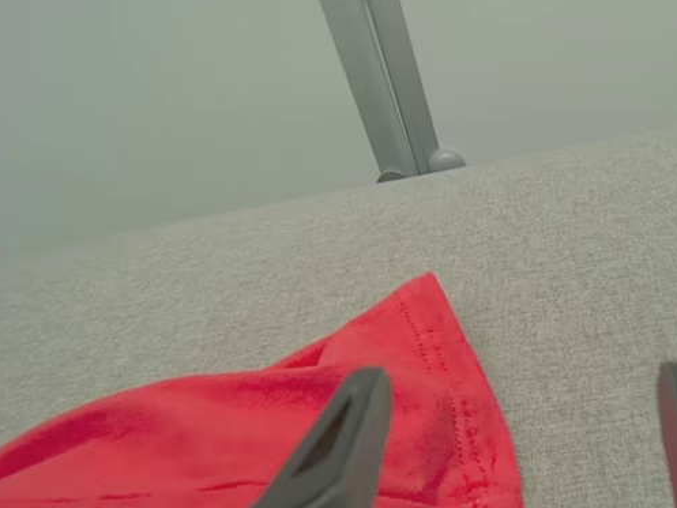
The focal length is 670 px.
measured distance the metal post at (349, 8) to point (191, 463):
56.3 centimetres
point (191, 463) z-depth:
20.8 centimetres
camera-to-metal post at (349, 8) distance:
68.5 centimetres
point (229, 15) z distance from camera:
70.8 centimetres
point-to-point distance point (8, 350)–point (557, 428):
28.8 centimetres
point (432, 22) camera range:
67.8 centimetres
